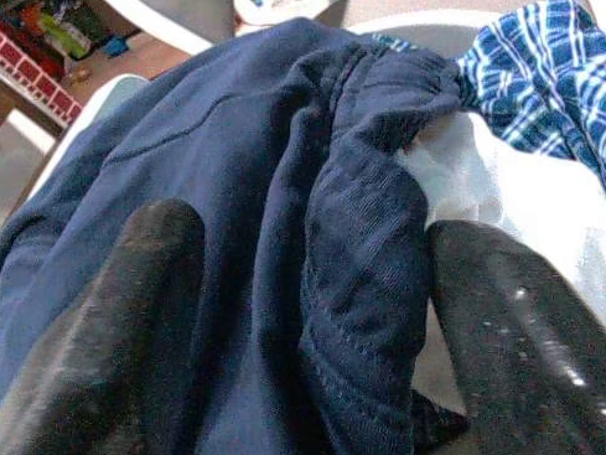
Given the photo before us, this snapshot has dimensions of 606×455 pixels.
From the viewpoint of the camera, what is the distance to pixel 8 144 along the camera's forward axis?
1.080m

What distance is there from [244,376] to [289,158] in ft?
0.213

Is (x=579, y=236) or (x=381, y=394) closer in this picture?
(x=381, y=394)

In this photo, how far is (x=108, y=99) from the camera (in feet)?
1.412

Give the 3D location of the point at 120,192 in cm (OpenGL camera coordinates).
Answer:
(-6.5, 1.2, -17.6)

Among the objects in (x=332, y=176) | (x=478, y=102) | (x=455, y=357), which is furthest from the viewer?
(x=478, y=102)

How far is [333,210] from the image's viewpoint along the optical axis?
4.23 inches

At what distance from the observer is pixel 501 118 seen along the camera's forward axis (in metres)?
0.251

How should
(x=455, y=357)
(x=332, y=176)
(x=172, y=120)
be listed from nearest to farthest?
(x=455, y=357) → (x=332, y=176) → (x=172, y=120)

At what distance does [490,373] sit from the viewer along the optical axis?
0.245 ft

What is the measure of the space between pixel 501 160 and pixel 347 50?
0.260ft

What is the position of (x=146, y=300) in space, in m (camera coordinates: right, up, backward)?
(-0.021, -0.010, -0.067)

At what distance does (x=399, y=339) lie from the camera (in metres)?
0.094

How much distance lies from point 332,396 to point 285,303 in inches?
1.13

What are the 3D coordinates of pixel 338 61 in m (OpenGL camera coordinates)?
(0.014, 0.064, -0.192)

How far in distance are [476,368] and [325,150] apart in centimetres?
9.5

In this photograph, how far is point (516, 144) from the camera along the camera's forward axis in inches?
9.36

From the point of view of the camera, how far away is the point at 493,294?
0.074 meters

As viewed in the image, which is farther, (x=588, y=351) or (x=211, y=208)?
(x=211, y=208)

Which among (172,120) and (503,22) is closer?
(172,120)

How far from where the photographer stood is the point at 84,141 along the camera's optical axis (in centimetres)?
22.5

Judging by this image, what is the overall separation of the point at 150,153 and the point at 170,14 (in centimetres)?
33.3

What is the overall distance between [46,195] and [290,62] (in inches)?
4.68
